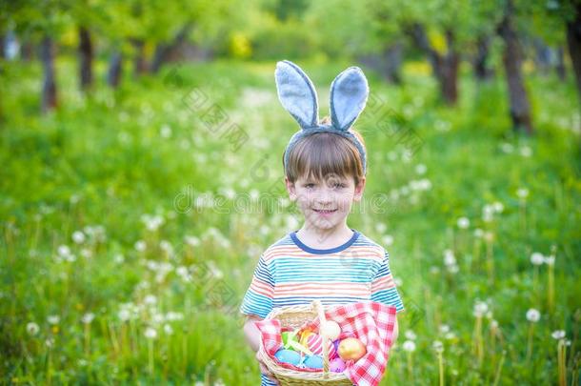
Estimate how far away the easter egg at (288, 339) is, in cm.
212.1
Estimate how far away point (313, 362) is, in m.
2.051
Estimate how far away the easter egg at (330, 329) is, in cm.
205.7
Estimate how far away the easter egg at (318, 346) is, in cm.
210.5
